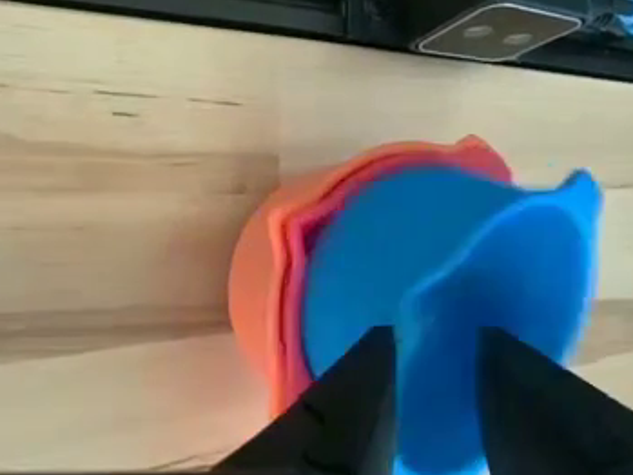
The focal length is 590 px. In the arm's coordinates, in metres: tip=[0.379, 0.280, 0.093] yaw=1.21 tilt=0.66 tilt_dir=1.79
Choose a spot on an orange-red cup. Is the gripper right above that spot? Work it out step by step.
Orange-red cup: at (262, 283)
Going straight down, the gripper lands at: (248, 301)
Error right in the image ≈ -0.012 m (measured in the arm's xy plane; from this camera angle, the point appears right of the landing spot)
Error up in the image ≈ 0.009 m
Image right, in the arm's axes = (cos(yaw), sin(yaw)) = (cos(1.21), sin(1.21)) = (0.353, 0.936)
Image up, in the arm's axes = (-sin(yaw), cos(yaw)) = (-0.936, 0.353)
Move = error right × image right + error up × image up = -0.012 × (0.353, 0.936) + 0.009 × (-0.936, 0.353) = (-0.013, -0.008) m
Goal = tip + move = (0.379, 0.280) + (-0.013, -0.008) = (0.366, 0.272) m
Distance to move = √((-0.013)² + (-0.008)²) = 0.015 m
Lined up (within 0.02 m)? 0.015 < 0.02, so yes
